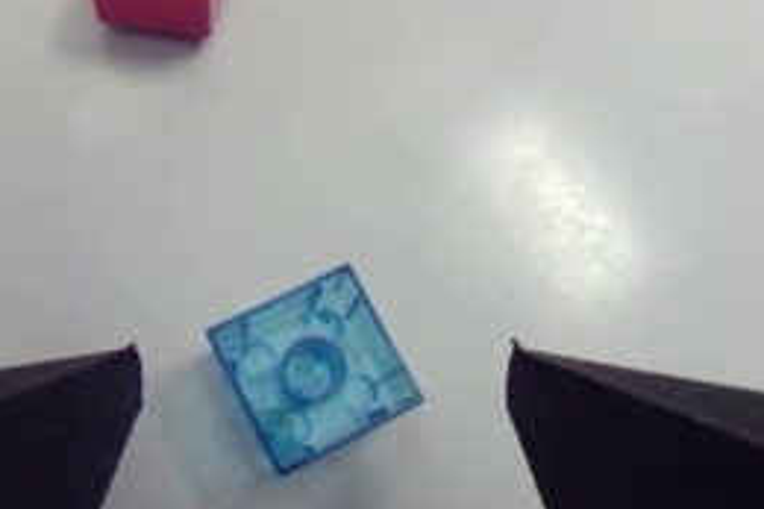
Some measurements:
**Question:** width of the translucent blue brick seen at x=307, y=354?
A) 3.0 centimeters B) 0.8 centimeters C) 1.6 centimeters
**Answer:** A

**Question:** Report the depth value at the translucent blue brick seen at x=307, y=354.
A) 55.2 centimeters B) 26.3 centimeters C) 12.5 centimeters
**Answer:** C

